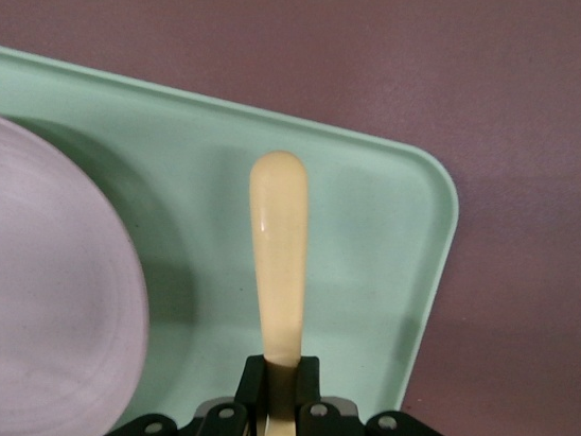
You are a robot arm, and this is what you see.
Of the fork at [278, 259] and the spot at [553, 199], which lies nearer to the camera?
the fork at [278, 259]
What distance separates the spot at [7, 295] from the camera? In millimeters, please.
roughly 233 mm
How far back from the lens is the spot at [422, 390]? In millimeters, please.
roughly 232 mm
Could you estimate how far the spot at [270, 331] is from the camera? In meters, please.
roughly 0.146 m
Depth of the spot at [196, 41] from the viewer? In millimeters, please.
roughly 212 mm
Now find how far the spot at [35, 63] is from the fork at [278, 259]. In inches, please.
roughly 6.8 in
